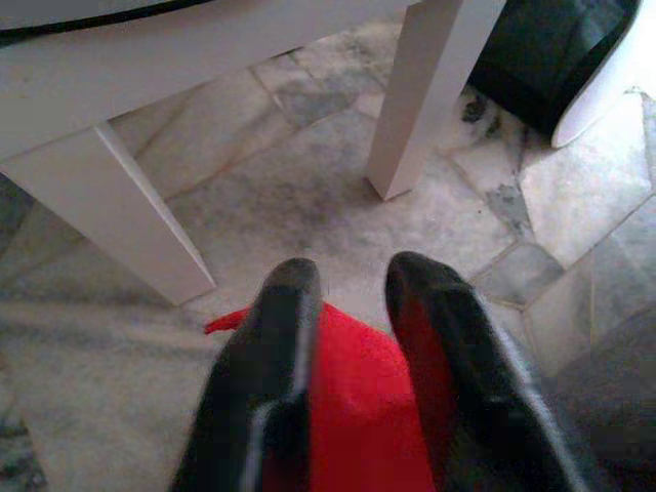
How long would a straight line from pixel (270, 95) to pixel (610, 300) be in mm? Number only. 651
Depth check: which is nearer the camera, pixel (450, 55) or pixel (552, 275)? pixel (450, 55)
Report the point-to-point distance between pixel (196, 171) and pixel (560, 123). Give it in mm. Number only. 590
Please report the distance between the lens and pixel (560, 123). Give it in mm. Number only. 669
